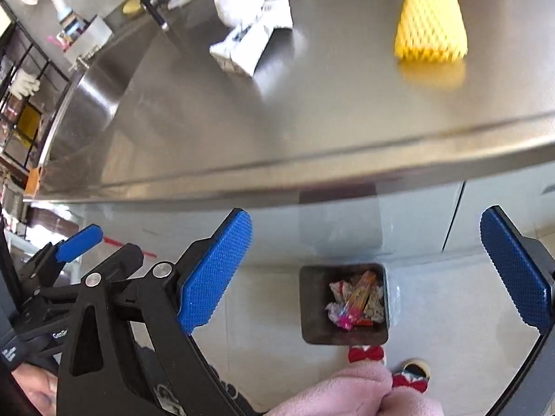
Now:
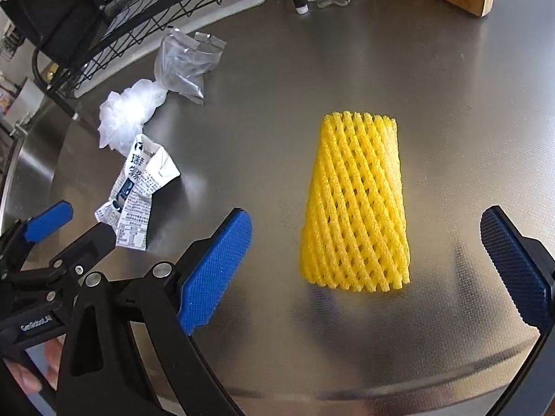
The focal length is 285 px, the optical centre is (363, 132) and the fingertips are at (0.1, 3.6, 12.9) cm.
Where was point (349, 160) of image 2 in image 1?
out of view
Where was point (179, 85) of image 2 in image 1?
out of view
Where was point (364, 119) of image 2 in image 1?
out of view
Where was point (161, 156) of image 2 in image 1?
[282, 8]
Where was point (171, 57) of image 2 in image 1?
out of view
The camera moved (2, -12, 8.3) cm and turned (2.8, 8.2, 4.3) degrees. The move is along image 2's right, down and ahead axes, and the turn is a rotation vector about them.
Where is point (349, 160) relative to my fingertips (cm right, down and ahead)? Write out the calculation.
In image 1: out of view, so can't triangulate
Estimated depth ≈ 13.9 cm
Right of the camera = (x − centre x) × depth ÷ focal length = (349 − 363) × 13.9 ÷ 285 = -0.7 cm
Down from the camera = (y − centre y) × depth ÷ focal length = (160 − 132) × 13.9 ÷ 285 = 1.4 cm
From the fingertips = (right, down, depth) − fingertips = (-0.7, 1.4, 13.9) − (0.1, 3.6, 12.9) = (-0.8, -2.2, 1.0) cm
Between the fingers? no
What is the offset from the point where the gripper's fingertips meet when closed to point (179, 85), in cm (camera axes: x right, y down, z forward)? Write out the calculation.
In image 1: out of view, so can't triangulate
Estimated depth ≈ 21.2 cm
Right of the camera ≈ -16.4 cm
Down from the camera ≈ -4.1 cm
From the fingertips = (right, down, depth) − fingertips = (-16.4, -4.1, 21.2) − (0.1, 3.6, 12.9) = (-16.5, -7.7, 8.3) cm
Between the fingers? no
